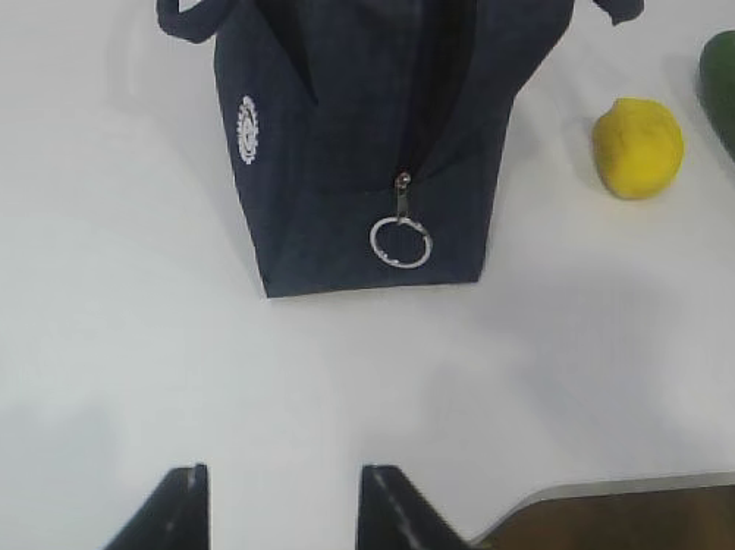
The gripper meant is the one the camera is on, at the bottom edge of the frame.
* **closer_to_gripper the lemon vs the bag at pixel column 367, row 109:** The bag
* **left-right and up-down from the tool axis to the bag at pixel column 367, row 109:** 1.4 inches to the right, then 2.1 inches up
